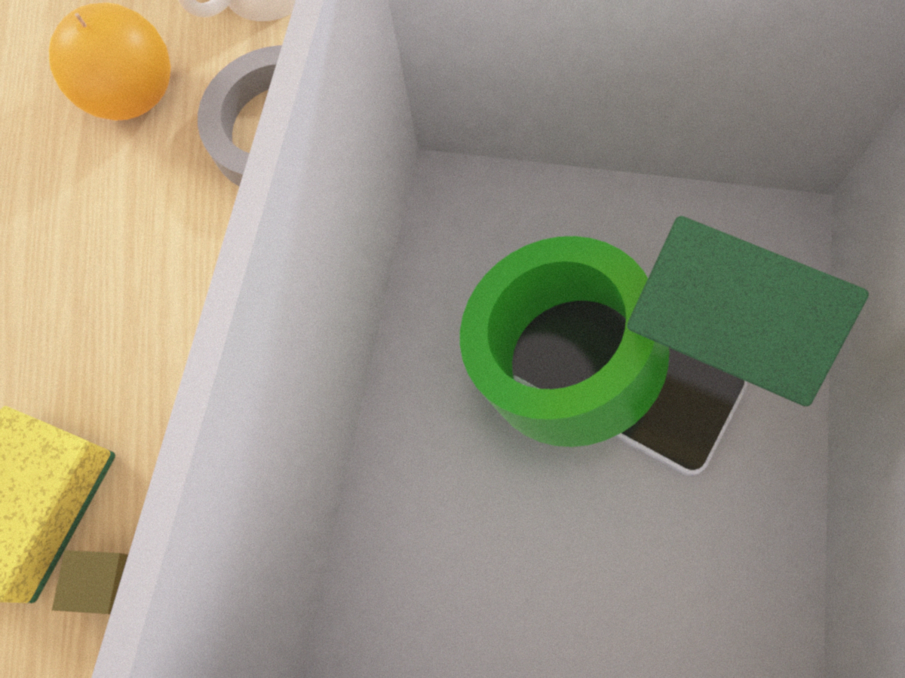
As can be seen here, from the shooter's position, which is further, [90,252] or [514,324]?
[90,252]

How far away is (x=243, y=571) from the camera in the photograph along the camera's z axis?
0.32 m

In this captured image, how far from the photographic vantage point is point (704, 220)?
50.9cm

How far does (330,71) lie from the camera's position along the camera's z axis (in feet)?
1.11

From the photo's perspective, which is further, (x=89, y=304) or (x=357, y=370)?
(x=89, y=304)

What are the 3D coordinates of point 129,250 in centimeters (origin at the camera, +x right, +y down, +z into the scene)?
(-22.3, -6.1, 53.6)

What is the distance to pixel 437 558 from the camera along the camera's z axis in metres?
0.45

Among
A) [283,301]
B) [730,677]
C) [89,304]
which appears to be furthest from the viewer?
[89,304]

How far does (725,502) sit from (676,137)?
0.22 meters

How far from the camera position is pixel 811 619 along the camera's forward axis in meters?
0.42

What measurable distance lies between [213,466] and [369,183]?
0.678 feet

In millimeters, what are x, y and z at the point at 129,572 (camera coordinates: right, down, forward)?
(-101, 73, 244)

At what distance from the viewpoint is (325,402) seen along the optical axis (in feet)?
1.32

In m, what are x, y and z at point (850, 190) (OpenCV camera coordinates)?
(0.244, -0.091, 0.477)

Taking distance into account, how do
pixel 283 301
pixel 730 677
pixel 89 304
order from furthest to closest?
1. pixel 89 304
2. pixel 730 677
3. pixel 283 301

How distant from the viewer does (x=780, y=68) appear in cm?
41.0

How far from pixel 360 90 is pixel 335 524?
24.6 cm

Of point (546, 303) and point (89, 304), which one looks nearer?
point (546, 303)

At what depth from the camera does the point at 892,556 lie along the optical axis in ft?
1.17

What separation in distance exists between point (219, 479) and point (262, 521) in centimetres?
5.9

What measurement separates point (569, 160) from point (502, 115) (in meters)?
0.06

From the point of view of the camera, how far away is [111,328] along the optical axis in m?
0.52

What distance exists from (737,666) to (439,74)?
1.224 ft
